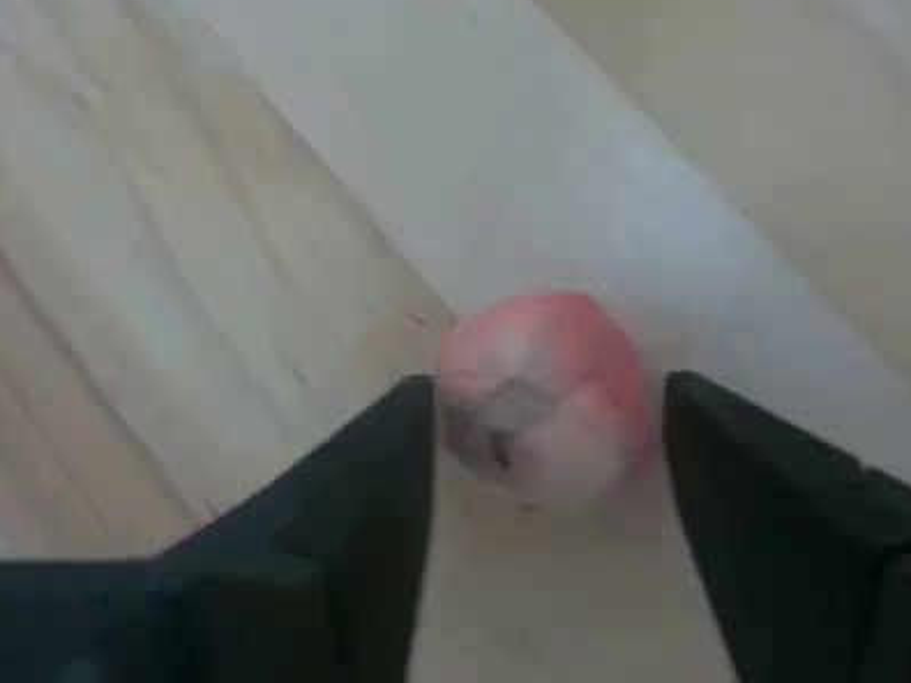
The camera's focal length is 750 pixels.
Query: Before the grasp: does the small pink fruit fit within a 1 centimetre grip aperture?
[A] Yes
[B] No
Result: [B]
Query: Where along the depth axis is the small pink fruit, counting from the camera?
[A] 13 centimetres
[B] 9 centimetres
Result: [B]
